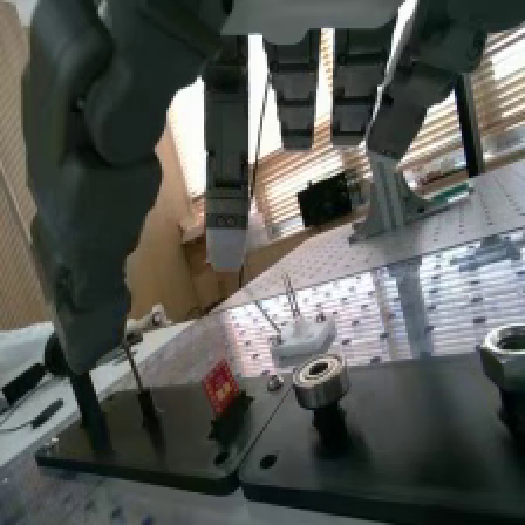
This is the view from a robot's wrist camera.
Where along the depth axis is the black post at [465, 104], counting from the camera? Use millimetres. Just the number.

1635

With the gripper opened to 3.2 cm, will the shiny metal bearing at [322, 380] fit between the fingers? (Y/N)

Y

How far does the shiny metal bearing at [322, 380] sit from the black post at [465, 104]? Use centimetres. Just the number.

192

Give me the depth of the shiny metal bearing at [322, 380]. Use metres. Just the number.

0.13

